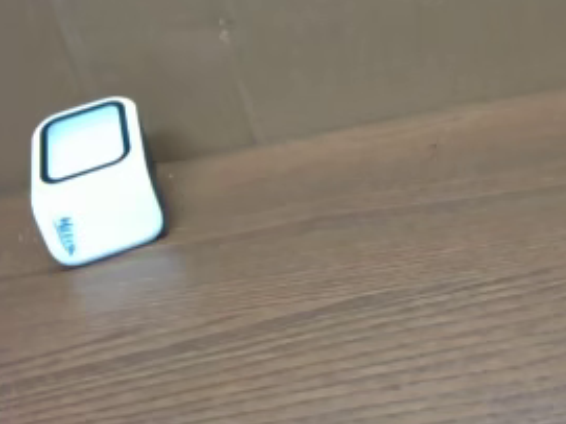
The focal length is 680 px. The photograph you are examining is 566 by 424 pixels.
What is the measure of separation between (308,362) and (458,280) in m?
0.101

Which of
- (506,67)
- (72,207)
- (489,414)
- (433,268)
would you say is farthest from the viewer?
(506,67)

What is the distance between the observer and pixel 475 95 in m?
0.600

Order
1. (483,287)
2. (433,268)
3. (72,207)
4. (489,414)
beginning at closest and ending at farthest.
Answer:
(489,414) → (483,287) → (433,268) → (72,207)

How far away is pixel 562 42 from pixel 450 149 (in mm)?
144

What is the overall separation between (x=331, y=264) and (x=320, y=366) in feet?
0.305

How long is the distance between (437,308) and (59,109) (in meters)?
0.450

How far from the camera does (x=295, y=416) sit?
13.80 inches

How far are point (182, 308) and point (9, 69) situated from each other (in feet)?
1.137

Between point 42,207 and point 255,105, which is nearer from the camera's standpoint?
point 42,207

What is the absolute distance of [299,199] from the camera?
543 millimetres

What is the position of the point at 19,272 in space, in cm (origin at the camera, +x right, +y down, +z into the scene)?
(-20.8, 4.7, 56.8)

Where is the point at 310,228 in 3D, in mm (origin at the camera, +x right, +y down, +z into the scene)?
(21, 11, 501)

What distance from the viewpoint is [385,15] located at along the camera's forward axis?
0.575m

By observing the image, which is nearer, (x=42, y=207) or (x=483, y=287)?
(x=483, y=287)

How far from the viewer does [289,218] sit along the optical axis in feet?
1.709

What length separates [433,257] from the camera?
427 millimetres

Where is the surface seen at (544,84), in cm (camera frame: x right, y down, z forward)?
(23.6, -11.4, 58.4)

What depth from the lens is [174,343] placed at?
430mm

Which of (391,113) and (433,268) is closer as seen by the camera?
(433,268)

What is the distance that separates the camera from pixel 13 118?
0.694 meters

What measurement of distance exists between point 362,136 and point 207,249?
186 mm

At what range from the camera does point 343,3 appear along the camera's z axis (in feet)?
1.888
